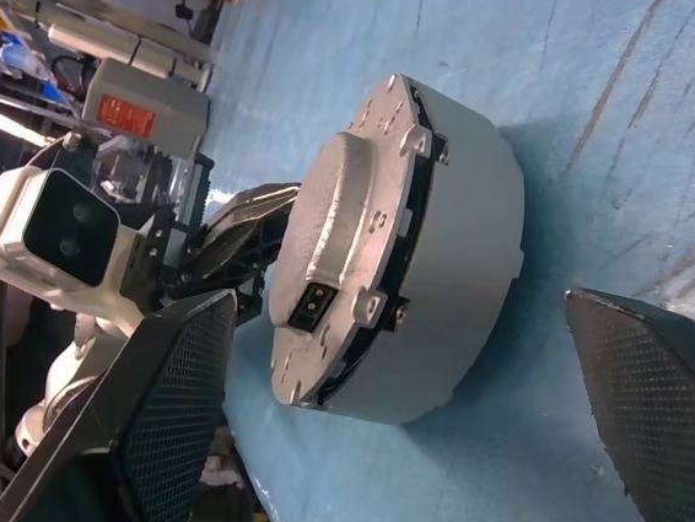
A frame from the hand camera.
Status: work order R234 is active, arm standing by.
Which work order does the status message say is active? R234
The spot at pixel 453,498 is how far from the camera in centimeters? 12.6 centimetres
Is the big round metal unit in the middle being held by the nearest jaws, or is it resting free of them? Resting free of them
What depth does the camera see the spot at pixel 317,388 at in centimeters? 11.2 centimetres
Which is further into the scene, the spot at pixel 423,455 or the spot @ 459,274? the spot at pixel 423,455
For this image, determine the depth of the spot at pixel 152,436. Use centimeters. 6.5 centimetres
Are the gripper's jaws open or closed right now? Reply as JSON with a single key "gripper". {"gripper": "open"}
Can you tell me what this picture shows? A round grey metal device with a small black socket sits on a scuffed blue surface between two black textured gripper jaws, with other robotic equipment in the background.
